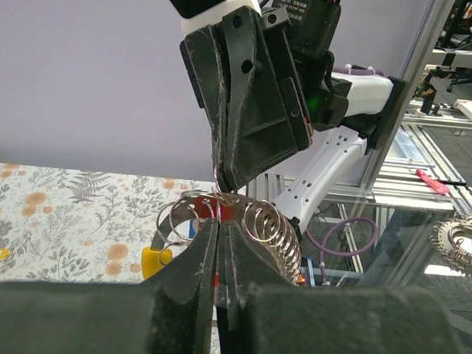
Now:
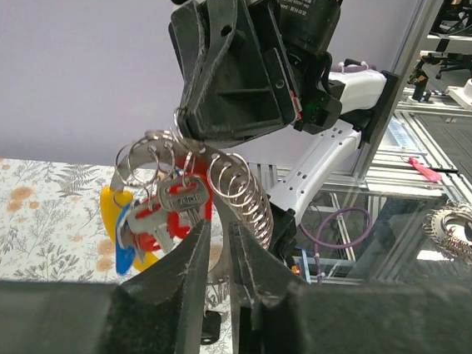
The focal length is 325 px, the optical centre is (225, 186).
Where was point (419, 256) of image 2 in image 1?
[428, 270]
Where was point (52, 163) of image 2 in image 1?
[66, 170]
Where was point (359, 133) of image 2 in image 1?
[364, 140]
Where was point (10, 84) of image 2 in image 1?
[29, 94]
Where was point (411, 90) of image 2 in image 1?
[419, 103]
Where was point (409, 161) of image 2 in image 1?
[417, 173]
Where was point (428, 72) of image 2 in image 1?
[437, 85]
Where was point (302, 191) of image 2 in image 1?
[307, 200]
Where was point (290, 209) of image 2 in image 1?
[294, 217]
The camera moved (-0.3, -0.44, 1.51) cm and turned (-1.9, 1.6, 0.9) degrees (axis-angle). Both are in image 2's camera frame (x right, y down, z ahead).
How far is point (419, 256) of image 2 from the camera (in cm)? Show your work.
In image 1: (428, 270)
Lens distortion: small
With the camera's turn undone = (428, 270) rotated by (1.9, -1.6, -0.9) degrees = (415, 254)
Disparity in x = 415 - 419 = -4 px, too small to triangulate
Depth by eye: about 65.3 cm
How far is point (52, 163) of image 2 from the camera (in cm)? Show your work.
In image 1: (66, 170)
Lens distortion: small
With the camera's turn undone = (66, 170) rotated by (1.9, -1.6, -0.9) degrees = (54, 161)
Disparity in x = 54 - 52 = 2 px, too small to triangulate
Depth by eye: about 79.1 cm
